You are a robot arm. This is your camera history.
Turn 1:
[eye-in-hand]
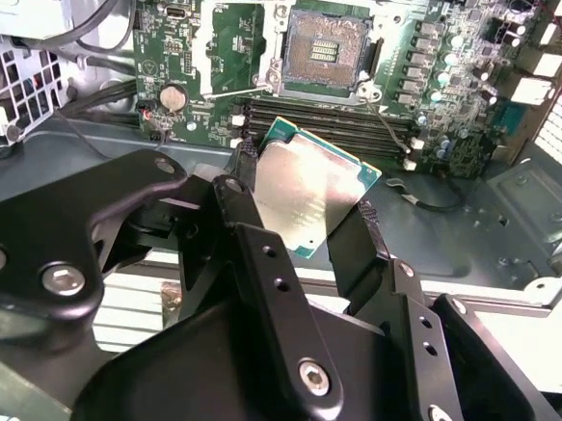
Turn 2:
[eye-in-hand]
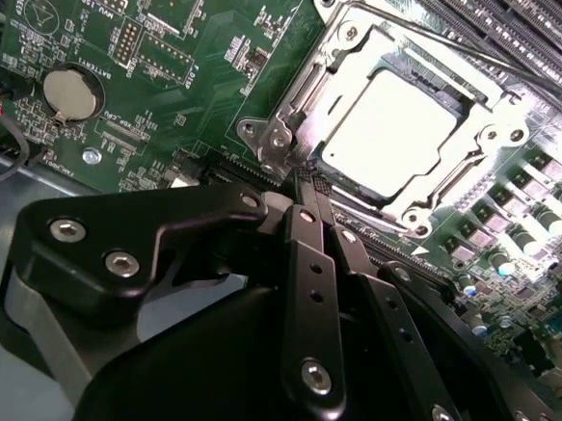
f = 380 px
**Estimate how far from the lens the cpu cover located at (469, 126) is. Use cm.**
14.9 centimetres

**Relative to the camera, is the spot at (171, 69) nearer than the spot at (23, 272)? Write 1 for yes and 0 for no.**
0

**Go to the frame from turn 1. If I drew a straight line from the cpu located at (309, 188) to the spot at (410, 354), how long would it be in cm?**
7.9 centimetres

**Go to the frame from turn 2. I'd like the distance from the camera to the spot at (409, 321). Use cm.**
9.0 centimetres

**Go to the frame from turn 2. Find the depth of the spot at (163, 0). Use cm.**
13.2 centimetres

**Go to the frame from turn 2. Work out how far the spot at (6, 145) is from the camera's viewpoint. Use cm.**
15.1 centimetres

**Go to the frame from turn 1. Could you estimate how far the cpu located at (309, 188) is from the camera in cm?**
14.8 centimetres

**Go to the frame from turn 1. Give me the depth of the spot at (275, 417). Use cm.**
6.1 centimetres

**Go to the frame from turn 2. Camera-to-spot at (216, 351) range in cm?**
7.2 centimetres

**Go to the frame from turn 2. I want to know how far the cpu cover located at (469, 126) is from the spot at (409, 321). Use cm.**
9.3 centimetres

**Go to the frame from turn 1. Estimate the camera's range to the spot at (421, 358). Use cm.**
8.2 centimetres

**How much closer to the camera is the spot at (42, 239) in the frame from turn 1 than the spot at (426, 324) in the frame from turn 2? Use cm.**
3.3 centimetres

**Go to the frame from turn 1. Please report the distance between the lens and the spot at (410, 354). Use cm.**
8.2 centimetres

